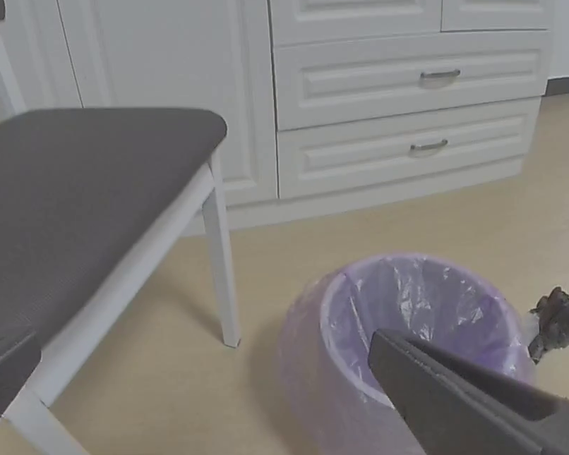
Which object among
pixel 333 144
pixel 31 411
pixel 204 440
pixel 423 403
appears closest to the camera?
pixel 423 403

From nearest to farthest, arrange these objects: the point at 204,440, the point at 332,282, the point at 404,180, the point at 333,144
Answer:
1. the point at 332,282
2. the point at 204,440
3. the point at 333,144
4. the point at 404,180

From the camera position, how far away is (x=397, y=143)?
2.921ft

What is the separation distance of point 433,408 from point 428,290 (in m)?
0.45

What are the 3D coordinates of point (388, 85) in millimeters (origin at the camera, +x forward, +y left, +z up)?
(781, -242, 307)

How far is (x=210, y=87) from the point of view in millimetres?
684

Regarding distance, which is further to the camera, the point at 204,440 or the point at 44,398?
the point at 204,440

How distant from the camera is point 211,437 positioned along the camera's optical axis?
535 mm

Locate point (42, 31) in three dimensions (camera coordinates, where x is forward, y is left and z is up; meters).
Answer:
(0.519, 0.445, 0.361)

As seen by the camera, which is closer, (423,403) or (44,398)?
(423,403)

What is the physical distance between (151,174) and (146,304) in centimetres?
51.9

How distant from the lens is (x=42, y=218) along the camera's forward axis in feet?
0.80

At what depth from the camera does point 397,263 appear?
50.1 centimetres

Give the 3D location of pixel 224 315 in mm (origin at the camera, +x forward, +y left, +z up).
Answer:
(614, 96, -150)

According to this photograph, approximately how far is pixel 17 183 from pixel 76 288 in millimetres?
165

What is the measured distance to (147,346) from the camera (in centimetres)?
65.6

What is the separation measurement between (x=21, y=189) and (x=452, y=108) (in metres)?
0.92

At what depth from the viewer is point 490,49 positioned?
0.79 meters

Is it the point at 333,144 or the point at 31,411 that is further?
the point at 333,144

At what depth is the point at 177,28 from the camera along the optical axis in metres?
0.59

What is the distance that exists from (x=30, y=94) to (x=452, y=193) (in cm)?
110.5

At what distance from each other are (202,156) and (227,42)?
40.1 centimetres

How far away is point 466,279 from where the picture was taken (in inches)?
18.64
